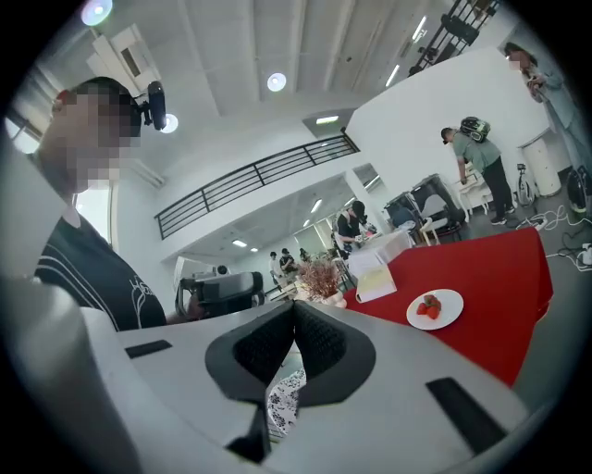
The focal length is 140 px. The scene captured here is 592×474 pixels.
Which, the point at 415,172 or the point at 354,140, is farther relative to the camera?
the point at 354,140

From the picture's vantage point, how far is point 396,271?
0.567 m

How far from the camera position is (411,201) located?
8.040 ft

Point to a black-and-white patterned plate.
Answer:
(279, 399)

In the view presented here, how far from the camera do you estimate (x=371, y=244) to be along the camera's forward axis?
1.824 m

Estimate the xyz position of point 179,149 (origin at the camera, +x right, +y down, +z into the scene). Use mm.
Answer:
(-3454, -2493, 3062)

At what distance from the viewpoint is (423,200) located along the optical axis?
76.44 inches

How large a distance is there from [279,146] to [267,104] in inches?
75.73

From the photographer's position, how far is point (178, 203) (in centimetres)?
287.3

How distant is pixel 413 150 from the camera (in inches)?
82.82

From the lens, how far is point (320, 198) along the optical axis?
461.6 centimetres

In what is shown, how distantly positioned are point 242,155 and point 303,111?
2565 mm

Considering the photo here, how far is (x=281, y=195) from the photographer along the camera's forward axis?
3.001 metres

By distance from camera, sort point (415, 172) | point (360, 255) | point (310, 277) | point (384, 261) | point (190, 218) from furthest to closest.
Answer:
point (190, 218)
point (415, 172)
point (360, 255)
point (384, 261)
point (310, 277)

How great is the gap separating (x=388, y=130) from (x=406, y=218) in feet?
6.824

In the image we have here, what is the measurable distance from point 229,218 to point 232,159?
1.701 m

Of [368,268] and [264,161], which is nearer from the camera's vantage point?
[368,268]

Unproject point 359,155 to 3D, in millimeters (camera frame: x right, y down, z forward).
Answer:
(1758, -2186, 3416)
